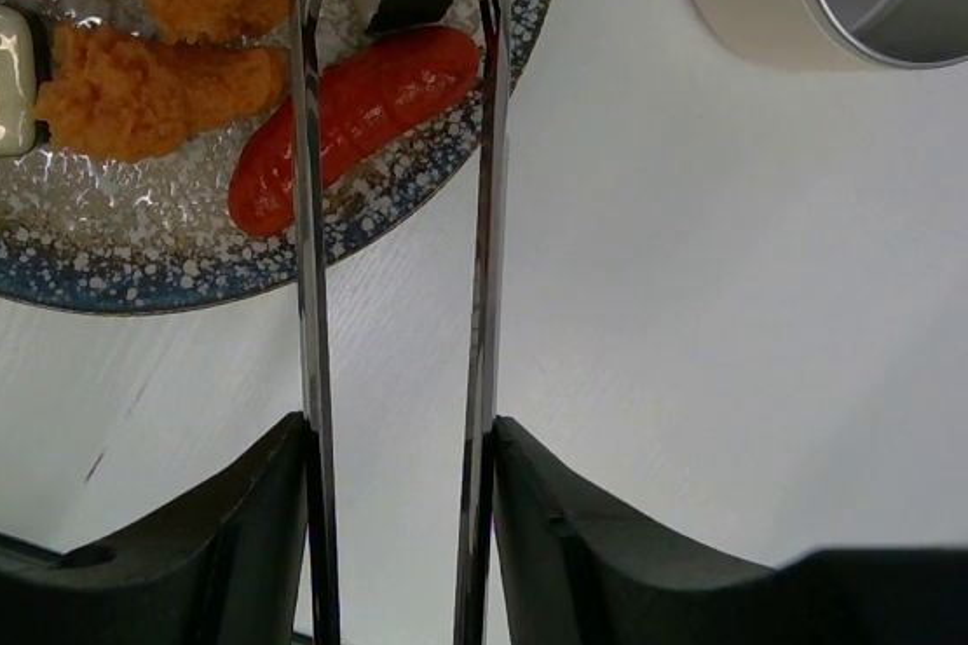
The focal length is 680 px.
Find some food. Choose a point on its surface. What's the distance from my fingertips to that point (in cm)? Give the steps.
Where the fingertips would meet: pixel (403, 436), depth ~ 14.9 cm
Food: pixel (124, 98), depth ~ 18.5 cm
Ahead = object depth - fingertip depth = 18.5 - 14.9 = 3.6 cm
Right of the fingertips ~ -7.7 cm
Down from the fingertips ~ -8.8 cm
Total distance = sqrt(ahead**2 + right**2 + down**2) = sqrt(3.6**2 + (-7.7)**2 + (-8.8)**2) = 12.2 cm
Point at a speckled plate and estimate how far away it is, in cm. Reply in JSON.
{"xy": [51, 229], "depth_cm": 22.2}
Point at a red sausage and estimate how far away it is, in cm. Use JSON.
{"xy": [419, 72], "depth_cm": 20.7}
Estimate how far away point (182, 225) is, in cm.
23.2
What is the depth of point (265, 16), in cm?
20.0
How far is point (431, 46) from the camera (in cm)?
20.8
